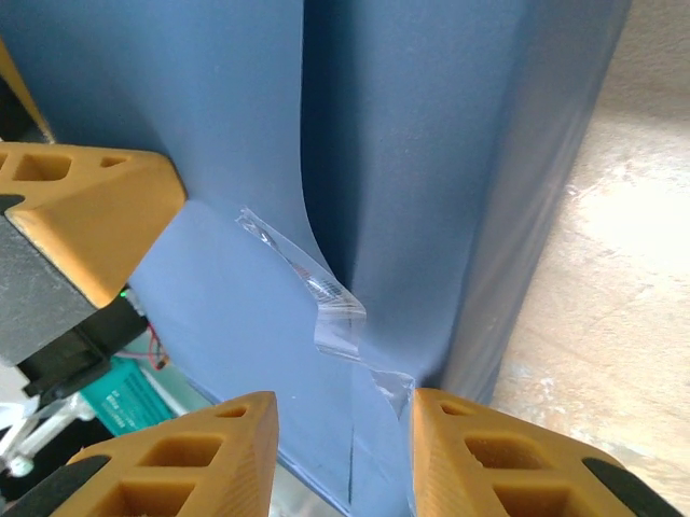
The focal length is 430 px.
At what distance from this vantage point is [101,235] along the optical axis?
0.101m

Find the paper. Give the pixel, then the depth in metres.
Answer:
(432, 140), 0.056 metres

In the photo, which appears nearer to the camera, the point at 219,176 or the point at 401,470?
the point at 219,176

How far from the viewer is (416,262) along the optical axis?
7.0 centimetres

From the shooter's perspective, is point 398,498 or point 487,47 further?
point 398,498

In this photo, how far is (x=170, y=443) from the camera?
0.235 feet

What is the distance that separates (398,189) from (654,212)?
86 millimetres

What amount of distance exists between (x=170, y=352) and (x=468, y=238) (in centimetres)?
19.4

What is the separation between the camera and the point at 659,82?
0.094m

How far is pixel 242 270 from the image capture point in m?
0.116

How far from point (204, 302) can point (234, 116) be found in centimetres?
8.5

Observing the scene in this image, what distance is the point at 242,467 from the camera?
0.066 metres

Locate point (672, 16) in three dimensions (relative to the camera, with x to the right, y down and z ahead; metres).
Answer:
(0.068, -0.049, 0.087)

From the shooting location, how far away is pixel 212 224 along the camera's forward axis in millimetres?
112

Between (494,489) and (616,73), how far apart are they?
0.095 m

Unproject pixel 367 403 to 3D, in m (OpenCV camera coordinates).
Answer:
(0.006, 0.039, 0.111)

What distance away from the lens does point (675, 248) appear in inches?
4.37

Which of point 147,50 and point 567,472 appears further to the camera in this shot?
point 147,50
